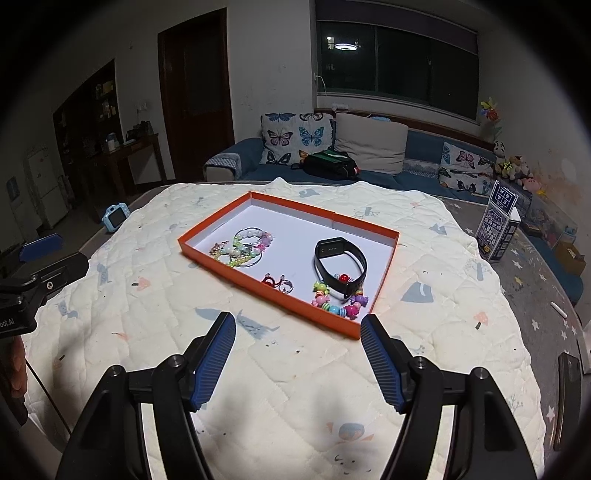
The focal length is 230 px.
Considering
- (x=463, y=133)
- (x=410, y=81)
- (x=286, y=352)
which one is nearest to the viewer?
(x=286, y=352)

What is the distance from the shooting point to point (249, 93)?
5.538 feet

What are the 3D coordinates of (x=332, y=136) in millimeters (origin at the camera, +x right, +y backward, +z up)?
(290, -1685, 983)

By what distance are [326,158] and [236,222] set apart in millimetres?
1299

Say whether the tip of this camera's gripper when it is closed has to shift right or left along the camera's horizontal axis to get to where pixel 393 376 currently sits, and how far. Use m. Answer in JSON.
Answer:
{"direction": "right", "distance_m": 0.034}

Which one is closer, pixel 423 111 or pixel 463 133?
pixel 463 133

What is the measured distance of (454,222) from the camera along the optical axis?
1.339 ft

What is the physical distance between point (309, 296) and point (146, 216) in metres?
0.455

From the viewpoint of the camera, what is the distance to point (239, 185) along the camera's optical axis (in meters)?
0.565

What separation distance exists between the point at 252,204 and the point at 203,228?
12.7cm

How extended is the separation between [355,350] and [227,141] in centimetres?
234.3

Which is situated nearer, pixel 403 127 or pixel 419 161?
pixel 403 127

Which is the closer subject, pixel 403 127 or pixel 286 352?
pixel 286 352

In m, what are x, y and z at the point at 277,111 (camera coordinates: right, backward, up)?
(-0.181, -1.786, 1.329)

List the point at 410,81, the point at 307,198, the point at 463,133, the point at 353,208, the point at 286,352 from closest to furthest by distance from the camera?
the point at 286,352, the point at 353,208, the point at 307,198, the point at 463,133, the point at 410,81

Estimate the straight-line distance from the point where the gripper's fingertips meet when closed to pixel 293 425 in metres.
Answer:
0.113

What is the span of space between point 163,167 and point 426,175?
2868mm

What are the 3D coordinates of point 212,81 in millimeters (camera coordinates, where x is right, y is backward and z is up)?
(-860, -1690, 1781)

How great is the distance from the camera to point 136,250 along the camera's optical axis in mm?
359

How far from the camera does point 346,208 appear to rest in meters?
0.440

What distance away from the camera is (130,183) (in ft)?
7.876

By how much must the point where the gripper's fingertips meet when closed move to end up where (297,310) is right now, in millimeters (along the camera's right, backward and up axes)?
(-1, -120, -25)

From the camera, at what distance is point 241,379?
0.625 feet

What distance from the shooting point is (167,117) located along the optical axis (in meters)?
1.855

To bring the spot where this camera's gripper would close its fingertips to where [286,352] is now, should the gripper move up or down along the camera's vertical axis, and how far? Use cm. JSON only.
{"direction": "down", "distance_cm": 6.3}

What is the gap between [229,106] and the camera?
1.779m

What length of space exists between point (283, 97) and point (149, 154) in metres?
1.755
